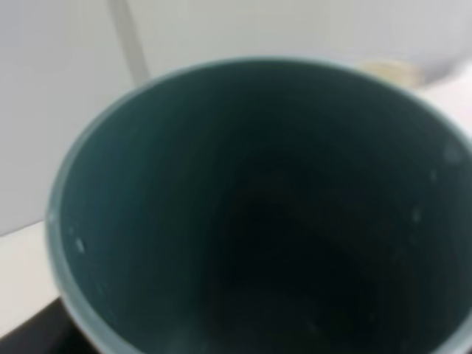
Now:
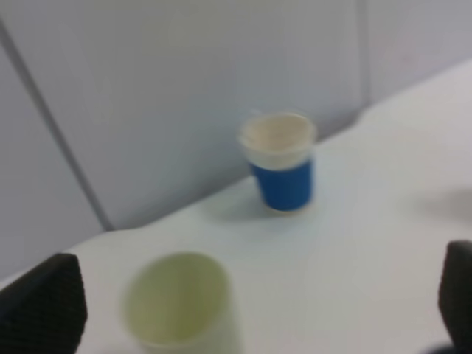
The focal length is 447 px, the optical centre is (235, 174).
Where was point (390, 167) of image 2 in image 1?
out of view
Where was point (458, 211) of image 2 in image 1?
out of view
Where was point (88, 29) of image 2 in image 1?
out of view
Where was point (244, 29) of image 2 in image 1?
out of view
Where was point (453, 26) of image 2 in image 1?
out of view
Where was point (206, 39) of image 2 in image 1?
out of view
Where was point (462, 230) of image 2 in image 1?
out of view
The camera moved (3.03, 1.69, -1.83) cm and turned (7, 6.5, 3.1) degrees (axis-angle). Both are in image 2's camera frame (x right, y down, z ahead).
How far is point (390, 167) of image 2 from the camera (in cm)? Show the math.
Match in image 1: out of view, so can't triangulate
Depth: about 51.2 cm
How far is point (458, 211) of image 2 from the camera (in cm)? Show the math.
Match in image 1: out of view, so can't triangulate
Depth: about 43.4 cm
